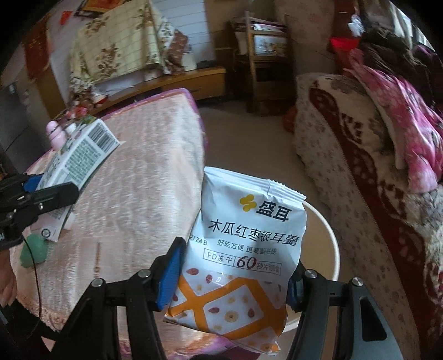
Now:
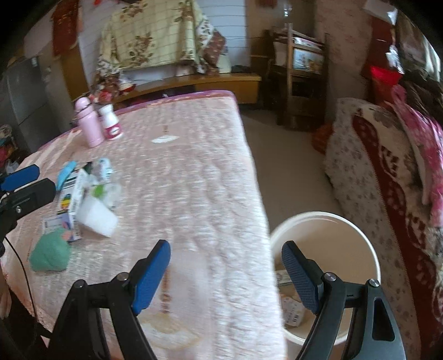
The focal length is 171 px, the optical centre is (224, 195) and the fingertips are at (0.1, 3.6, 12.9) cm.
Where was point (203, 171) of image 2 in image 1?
[136, 167]
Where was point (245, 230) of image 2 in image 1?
[153, 211]
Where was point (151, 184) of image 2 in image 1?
[99, 185]
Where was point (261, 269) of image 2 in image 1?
[160, 244]
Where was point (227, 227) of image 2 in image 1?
[141, 210]
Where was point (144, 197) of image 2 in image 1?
[93, 196]
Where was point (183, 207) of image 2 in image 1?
[115, 198]
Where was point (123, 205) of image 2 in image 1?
[80, 204]
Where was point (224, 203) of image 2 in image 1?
[144, 191]
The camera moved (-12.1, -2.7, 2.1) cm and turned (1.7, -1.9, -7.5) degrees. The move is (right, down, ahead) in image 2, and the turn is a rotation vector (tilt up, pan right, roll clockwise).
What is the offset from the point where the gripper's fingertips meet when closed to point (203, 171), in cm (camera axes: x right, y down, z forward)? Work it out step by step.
Match in image 1: (136, 167)
Lens distortion: too large to triangulate
Estimated depth ≈ 28.5 cm
Right of the camera = (x - centre x) × depth / focal length = (203 - 224) × 28.5 / 171 = -3.5 cm
Down from the camera = (y - centre y) × depth / focal length = (171 - 195) × 28.5 / 171 = -4.0 cm
From the fingertips = (right, down, depth) - fingertips = (-3.5, -4.0, 28.5) - (0.1, 3.6, 12.9) = (-3.6, -7.6, 15.6) cm
Between the fingers? no
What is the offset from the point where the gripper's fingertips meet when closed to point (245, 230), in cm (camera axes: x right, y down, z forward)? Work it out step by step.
Match in image 1: (153, 211)
Lens distortion: too large to triangulate
Estimated depth ≈ 20.7 cm
Right of the camera ≈ 2.6 cm
Down from the camera ≈ 4.4 cm
From the fingertips = (right, down, depth) - fingertips = (2.6, 4.4, 20.7) - (0.1, 3.6, 12.9) = (2.5, 0.8, 7.8) cm
Between the fingers? no
